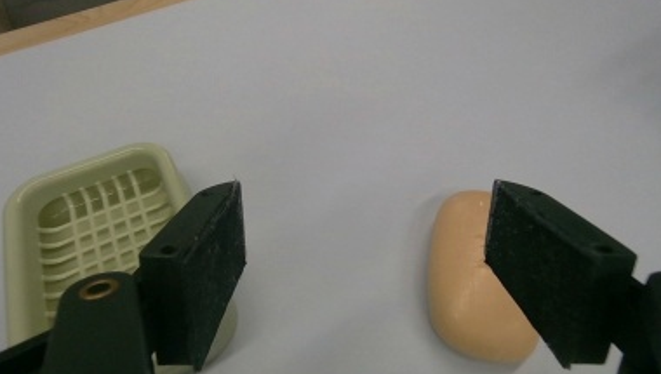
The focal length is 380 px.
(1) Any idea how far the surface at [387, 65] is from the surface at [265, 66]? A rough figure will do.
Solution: 10 centimeters
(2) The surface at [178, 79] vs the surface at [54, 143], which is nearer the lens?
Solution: the surface at [54, 143]
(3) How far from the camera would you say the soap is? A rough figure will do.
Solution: 18 centimeters
